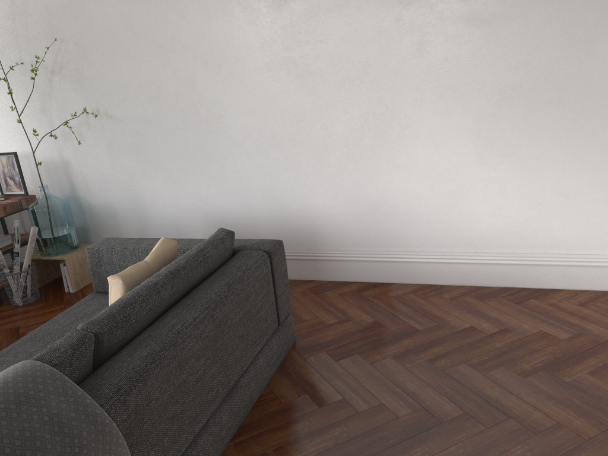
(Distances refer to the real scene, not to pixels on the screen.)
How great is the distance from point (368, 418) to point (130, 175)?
112 inches

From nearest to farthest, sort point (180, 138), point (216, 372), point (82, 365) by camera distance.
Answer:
point (82, 365) < point (216, 372) < point (180, 138)

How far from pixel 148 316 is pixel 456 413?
1420 mm

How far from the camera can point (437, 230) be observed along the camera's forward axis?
3.59 m

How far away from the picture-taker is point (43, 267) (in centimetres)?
449

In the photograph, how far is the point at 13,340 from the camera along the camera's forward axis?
355 cm

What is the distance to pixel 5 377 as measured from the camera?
1515 mm

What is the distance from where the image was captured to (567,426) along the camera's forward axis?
87.7 inches

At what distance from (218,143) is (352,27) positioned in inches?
50.0

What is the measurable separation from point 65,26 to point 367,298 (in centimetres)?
304

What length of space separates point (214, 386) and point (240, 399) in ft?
0.89

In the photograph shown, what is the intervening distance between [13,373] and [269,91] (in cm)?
261

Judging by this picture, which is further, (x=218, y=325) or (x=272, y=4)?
(x=272, y=4)

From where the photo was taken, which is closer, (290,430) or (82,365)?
(82,365)

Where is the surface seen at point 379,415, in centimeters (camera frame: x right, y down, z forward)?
(35, 81, 242)

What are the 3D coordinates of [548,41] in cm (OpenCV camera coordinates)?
(140, -114, 302)

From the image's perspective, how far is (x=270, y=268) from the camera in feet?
9.19

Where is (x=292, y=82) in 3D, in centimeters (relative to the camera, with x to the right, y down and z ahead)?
(-8, -107, 357)

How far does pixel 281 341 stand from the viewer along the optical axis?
292 centimetres

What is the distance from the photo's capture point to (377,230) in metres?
3.73

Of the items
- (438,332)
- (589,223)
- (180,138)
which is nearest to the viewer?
(438,332)

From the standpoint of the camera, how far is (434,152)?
3426 mm

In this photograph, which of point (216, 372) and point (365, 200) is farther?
point (365, 200)
